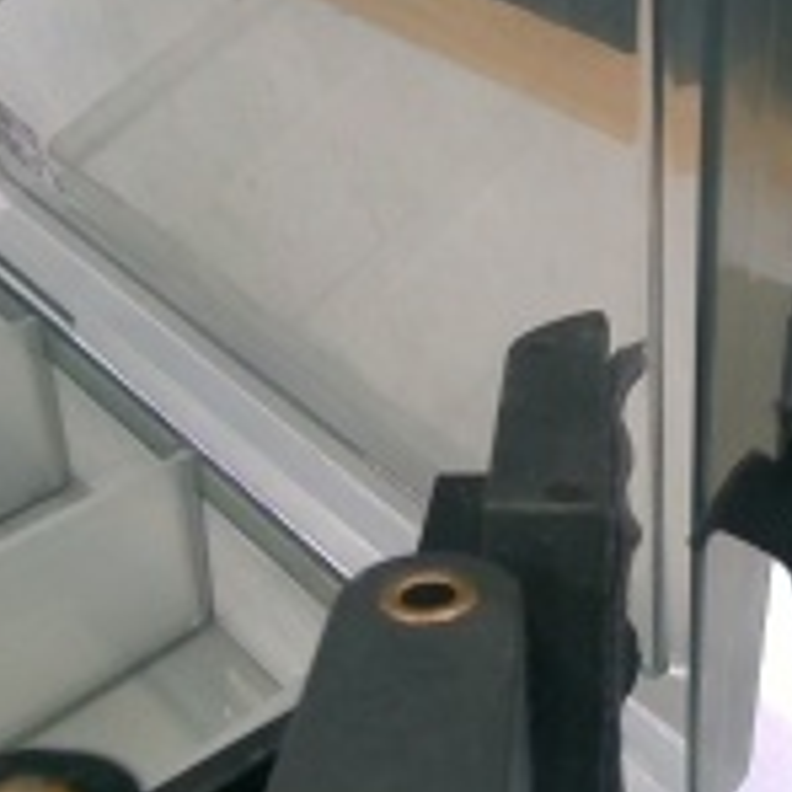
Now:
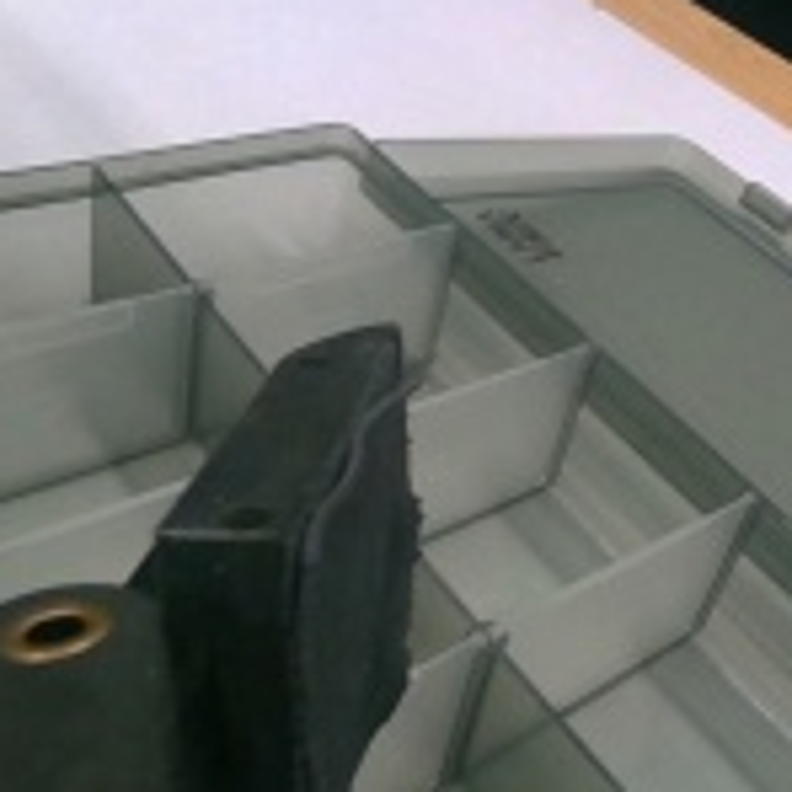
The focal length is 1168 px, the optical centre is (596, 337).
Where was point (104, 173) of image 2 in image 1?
out of view
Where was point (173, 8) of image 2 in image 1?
out of view
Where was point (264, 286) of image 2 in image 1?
out of view
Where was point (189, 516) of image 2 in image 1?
on the gripper
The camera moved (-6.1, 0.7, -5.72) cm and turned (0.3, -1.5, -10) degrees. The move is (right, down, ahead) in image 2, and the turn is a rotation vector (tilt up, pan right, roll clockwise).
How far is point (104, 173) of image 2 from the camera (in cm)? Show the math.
Same point in image 1: out of view, so can't triangulate
Estimated depth ≈ 24.9 cm
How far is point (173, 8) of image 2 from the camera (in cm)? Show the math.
Same point in image 1: out of view, so can't triangulate
Estimated depth ≈ 41.2 cm
